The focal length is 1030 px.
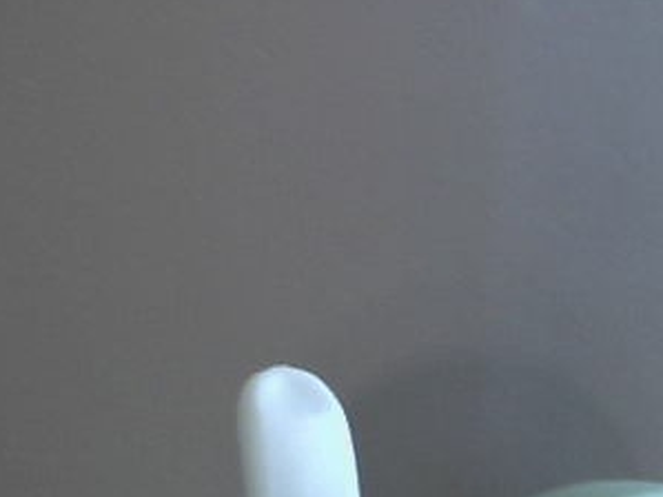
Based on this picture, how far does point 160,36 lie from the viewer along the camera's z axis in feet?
0.880

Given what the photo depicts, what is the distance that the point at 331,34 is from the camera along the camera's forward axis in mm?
287

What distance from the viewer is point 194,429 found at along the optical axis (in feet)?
0.925

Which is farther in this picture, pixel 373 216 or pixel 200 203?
pixel 373 216

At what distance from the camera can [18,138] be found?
0.256 metres

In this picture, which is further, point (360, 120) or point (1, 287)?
point (360, 120)

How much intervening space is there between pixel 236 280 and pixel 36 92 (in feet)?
0.243

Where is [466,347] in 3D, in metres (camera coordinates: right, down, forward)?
(0.039, 0.029, 0.313)

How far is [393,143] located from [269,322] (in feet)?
0.205

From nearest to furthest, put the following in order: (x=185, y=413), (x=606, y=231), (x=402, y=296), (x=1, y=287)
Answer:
(x=1, y=287) < (x=185, y=413) < (x=402, y=296) < (x=606, y=231)

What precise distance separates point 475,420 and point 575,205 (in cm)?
7.2

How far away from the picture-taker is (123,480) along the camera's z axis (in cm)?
27.6

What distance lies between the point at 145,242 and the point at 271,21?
7.0 centimetres

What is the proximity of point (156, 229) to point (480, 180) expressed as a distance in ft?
0.324

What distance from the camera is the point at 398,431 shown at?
0.306 m

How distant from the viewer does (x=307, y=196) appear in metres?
0.289

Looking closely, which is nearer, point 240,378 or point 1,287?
point 1,287

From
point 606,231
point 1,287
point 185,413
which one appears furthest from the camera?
point 606,231

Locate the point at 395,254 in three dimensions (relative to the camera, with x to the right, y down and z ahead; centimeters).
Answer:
(1.8, 0.1, 30.1)

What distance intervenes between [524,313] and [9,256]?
0.153 metres

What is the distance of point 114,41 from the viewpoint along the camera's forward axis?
0.263 meters

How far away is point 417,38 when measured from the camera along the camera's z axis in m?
0.298

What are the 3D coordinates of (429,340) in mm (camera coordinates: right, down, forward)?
(28, 26, 308)
